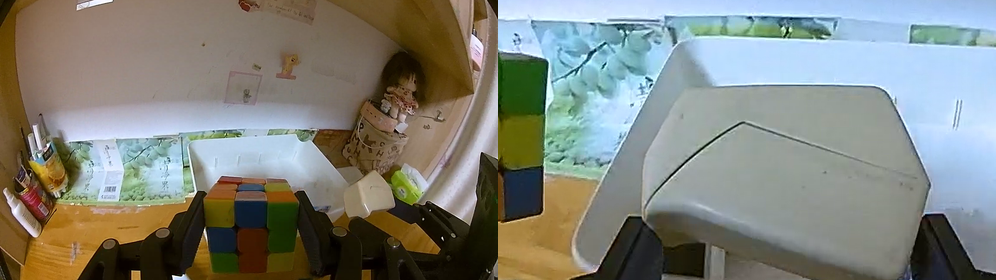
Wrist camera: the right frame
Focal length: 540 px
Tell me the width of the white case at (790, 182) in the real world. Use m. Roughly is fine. 0.04 m
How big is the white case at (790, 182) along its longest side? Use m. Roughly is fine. 0.06 m
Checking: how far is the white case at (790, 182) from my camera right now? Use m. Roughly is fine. 0.11 m
